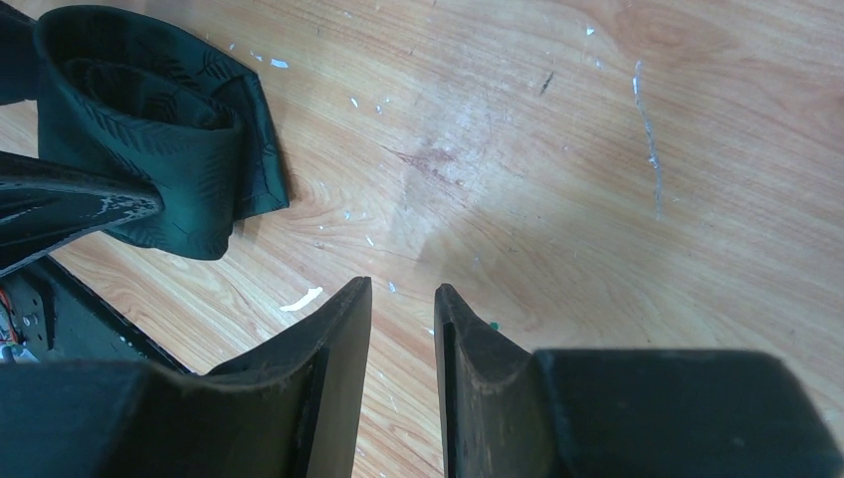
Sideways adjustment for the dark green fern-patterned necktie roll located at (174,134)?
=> Left by 3.3 inches.
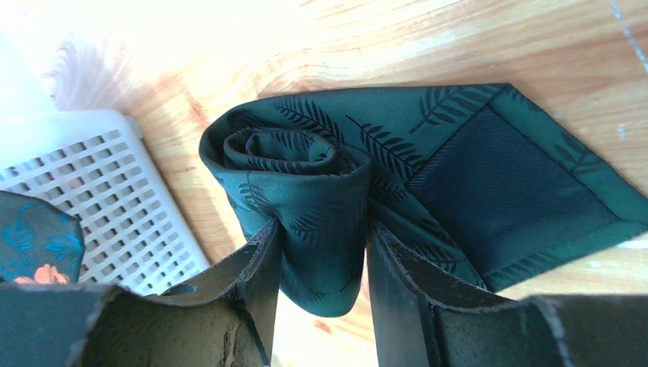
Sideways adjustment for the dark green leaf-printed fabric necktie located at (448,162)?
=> Right by 1.6 inches.
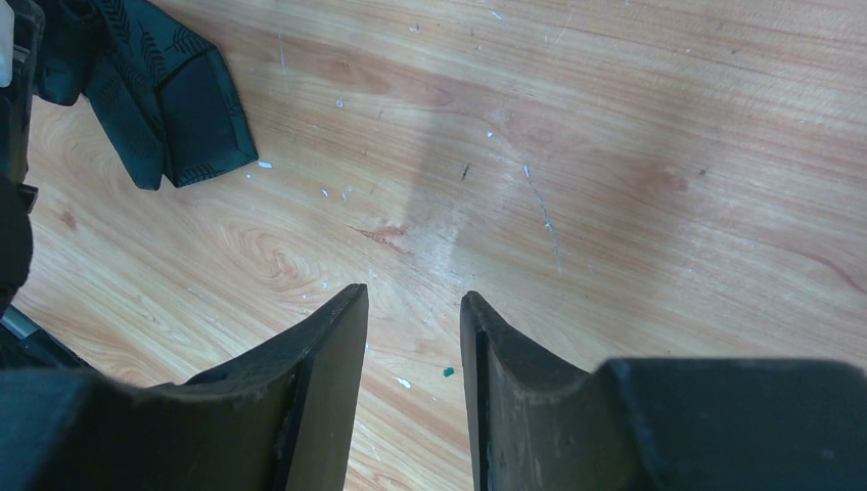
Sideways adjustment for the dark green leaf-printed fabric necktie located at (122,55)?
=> Left by 5.8 inches.
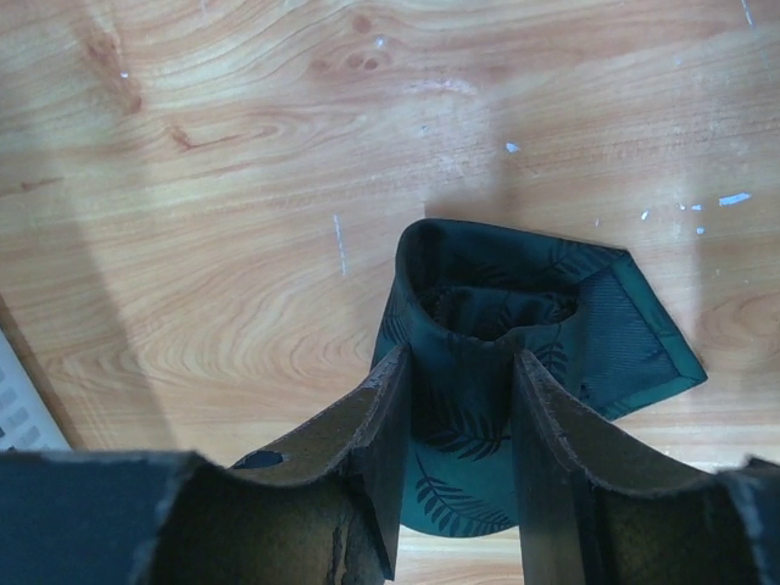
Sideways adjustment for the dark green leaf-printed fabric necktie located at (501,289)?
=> Right by 0.5 inches.
